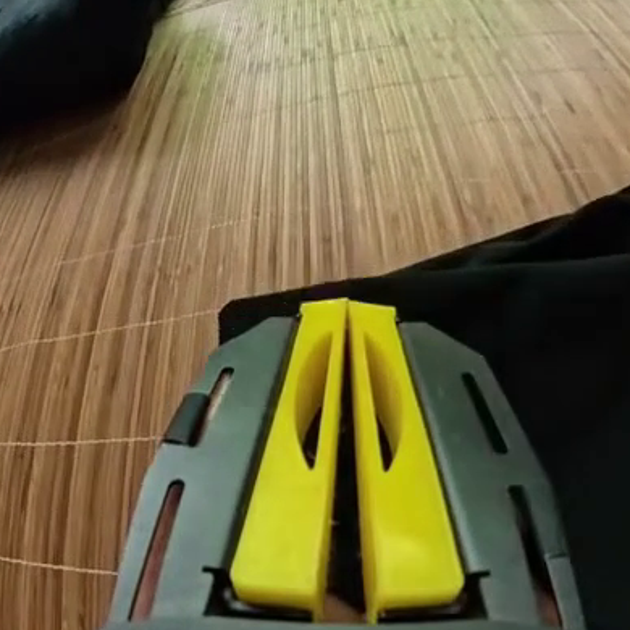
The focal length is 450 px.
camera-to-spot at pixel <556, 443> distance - 5.8 inches.
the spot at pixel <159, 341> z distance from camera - 9.1 inches.
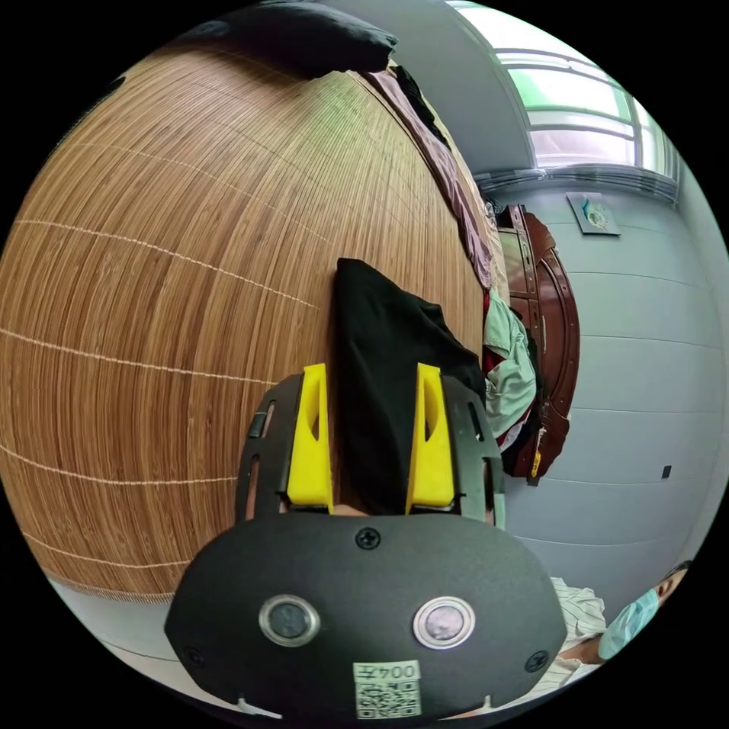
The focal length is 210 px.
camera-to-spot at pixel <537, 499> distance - 43.1 inches.
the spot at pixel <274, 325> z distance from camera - 5.6 inches.
